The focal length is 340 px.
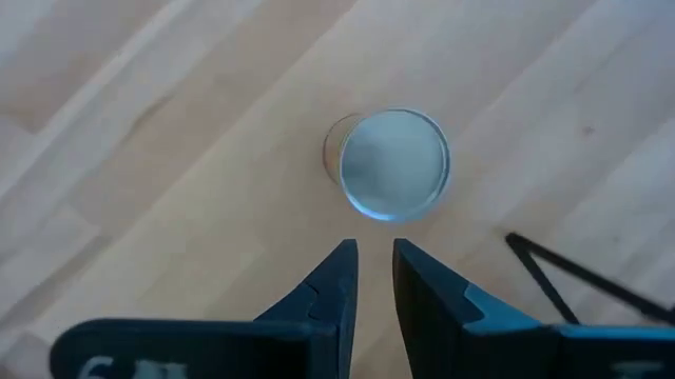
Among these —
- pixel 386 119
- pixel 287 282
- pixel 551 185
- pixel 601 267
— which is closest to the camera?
pixel 386 119

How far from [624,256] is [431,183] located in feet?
0.998

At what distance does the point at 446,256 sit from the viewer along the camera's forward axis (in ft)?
1.077

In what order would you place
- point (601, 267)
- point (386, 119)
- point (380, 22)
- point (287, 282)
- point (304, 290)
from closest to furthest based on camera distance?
point (304, 290) → point (386, 119) → point (380, 22) → point (287, 282) → point (601, 267)

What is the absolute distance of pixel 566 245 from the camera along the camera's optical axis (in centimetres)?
34.8

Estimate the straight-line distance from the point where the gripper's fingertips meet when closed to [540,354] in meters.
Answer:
0.073

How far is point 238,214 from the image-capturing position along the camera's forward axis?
0.950 feet

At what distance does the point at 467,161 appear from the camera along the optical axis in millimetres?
312

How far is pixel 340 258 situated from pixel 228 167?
0.712ft

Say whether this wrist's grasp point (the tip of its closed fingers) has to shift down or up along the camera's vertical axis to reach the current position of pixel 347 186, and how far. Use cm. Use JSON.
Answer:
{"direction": "up", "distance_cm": 2.3}

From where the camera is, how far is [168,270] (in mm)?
290

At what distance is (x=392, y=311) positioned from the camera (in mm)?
331

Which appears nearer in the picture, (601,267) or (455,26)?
(455,26)

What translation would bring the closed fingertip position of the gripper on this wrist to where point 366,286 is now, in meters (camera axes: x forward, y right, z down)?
(0.212, 0.014, 0.070)

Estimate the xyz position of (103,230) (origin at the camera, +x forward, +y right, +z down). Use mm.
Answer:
(275, -193, 30)

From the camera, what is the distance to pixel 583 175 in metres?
0.334

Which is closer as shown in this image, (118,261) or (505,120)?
(118,261)

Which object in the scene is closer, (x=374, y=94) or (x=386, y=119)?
(x=386, y=119)

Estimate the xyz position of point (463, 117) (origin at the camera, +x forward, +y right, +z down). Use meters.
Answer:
(0.303, 0.109, -0.067)

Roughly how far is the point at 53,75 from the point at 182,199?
127 millimetres

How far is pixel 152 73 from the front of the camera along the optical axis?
258 millimetres

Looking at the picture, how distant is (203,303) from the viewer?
0.300 meters

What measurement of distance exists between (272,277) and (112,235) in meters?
0.135

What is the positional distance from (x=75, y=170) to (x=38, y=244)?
0.227 feet

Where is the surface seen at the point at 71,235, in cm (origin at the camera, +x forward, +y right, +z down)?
(27.2, -21.7, 3.4)

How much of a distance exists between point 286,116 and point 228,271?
5.63 inches

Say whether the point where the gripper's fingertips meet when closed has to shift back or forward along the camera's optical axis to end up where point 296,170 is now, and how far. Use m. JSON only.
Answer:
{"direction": "forward", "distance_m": 0.180}
